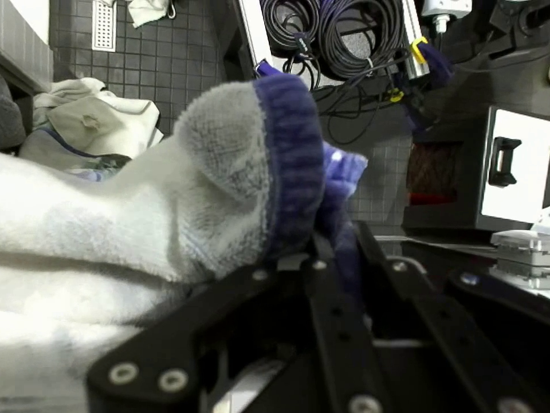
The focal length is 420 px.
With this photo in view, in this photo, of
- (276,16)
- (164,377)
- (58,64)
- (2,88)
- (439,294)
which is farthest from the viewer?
(58,64)

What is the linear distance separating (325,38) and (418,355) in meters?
0.666

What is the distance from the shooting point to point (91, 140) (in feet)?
4.385

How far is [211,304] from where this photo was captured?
0.346ft

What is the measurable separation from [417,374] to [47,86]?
4.891 ft

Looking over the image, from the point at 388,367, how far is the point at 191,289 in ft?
0.253

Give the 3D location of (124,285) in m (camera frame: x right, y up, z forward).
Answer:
(-0.051, -0.027, 0.141)

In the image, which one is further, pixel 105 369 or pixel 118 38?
pixel 118 38

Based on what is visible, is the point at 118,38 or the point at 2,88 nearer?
the point at 2,88

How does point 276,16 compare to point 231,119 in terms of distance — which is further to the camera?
point 276,16

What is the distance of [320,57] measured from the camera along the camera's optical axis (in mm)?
701

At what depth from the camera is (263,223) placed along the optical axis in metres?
0.135

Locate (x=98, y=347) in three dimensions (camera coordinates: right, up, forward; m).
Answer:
(-0.055, -0.044, 0.128)

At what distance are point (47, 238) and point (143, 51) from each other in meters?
1.428

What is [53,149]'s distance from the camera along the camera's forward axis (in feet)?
4.148

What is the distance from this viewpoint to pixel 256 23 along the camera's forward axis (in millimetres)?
652

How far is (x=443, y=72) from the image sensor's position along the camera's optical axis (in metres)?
0.743

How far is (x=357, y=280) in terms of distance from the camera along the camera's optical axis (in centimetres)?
14.3

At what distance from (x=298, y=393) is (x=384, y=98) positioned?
79.8 centimetres

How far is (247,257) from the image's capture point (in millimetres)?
139

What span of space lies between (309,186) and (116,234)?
65mm

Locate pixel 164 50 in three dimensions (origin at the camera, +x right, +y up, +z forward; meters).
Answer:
(-0.376, 0.531, 1.423)

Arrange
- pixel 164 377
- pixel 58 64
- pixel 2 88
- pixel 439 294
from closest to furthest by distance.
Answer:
pixel 164 377 → pixel 439 294 → pixel 2 88 → pixel 58 64
